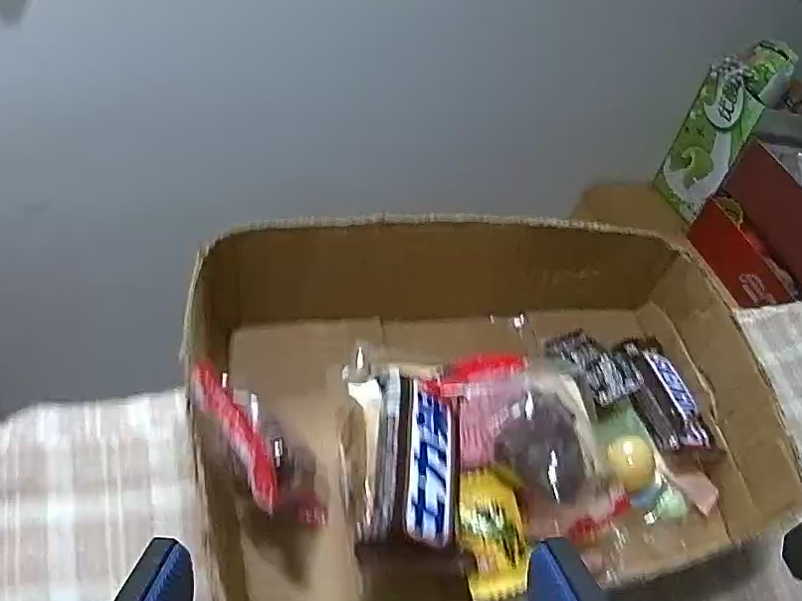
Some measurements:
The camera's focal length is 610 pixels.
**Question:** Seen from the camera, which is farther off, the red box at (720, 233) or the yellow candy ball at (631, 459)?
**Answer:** red box

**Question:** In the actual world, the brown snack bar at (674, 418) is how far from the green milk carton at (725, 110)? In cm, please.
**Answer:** 69

